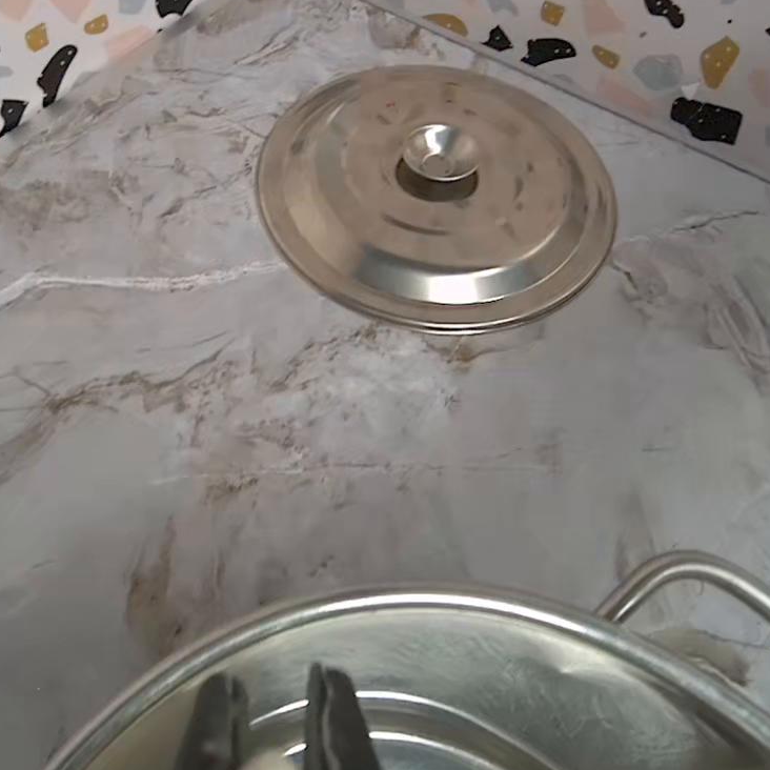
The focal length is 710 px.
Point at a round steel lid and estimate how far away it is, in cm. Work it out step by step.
Position in the image: (437, 198)
Opposite edges: (262, 151), (611, 245)
Apparent span = sqrt((611 - 262)^2 + (245 - 151)^2) = 361 px
Actual span ≈ 25.9 cm
Distance from the camera = focal length * actual span / apparent span = 710 * 25.9 / 361 = 50.9 cm
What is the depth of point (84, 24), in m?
0.60
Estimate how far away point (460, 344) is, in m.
0.45
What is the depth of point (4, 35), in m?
0.55
